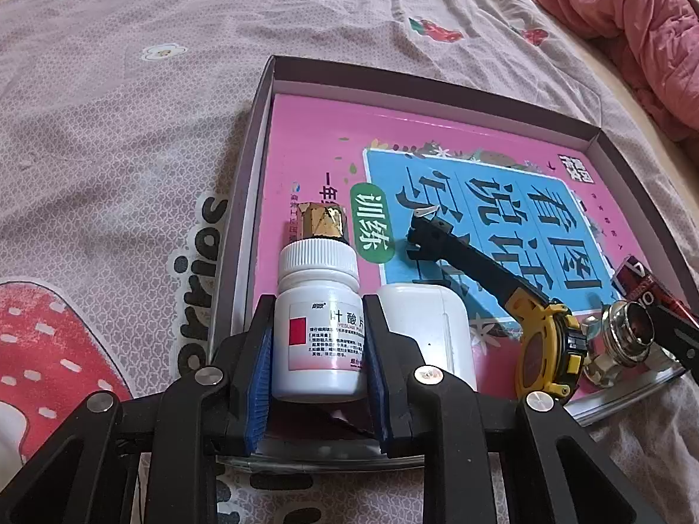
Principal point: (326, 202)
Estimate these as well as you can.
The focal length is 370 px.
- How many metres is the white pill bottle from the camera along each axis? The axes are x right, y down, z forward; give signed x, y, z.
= (-0.002, 0.031, 0.098)
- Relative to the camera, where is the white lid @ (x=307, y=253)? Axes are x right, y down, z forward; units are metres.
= (-0.005, 0.013, 0.111)
